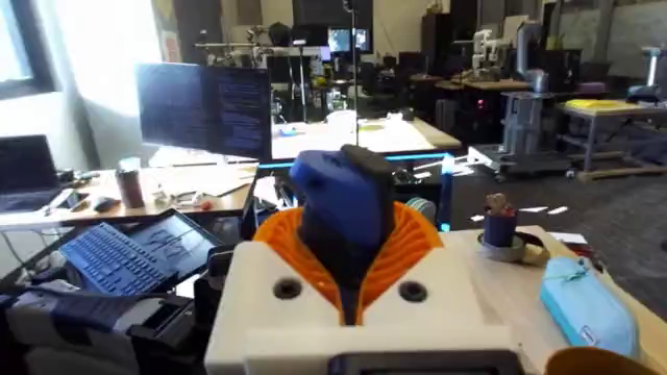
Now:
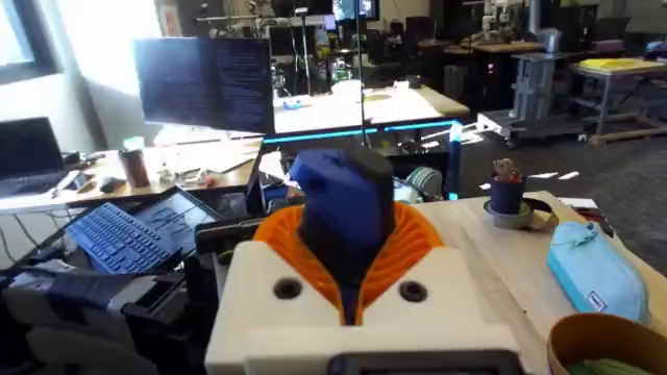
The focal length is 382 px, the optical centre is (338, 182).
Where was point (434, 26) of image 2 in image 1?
[425, 62]
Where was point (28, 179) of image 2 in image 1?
[20, 196]
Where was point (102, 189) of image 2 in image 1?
[96, 208]
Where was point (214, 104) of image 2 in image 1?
[213, 129]
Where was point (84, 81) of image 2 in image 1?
[82, 101]
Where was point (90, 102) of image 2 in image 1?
[86, 122]
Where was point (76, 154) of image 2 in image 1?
[70, 173]
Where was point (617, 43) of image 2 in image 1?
[600, 85]
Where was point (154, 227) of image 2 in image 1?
[151, 249]
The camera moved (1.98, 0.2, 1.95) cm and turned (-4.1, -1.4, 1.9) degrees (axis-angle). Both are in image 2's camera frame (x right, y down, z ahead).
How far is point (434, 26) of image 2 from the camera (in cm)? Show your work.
In image 1: (425, 62)
Lens distortion: small
Corrected for the turn = (425, 62) rotated by (4.1, 1.4, -1.9) degrees = (433, 27)
Parallax in x = 433 - 434 = -1 px, too small to triangulate
Depth ≈ 667.7 cm
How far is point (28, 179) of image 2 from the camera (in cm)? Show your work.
In image 1: (20, 196)
Lens distortion: small
Corrected for the turn = (20, 196) rotated by (4.1, 1.4, -1.9) degrees = (36, 179)
Parallax in x = 36 - 28 = 8 px, too small to triangulate
Depth ≈ 175.3 cm
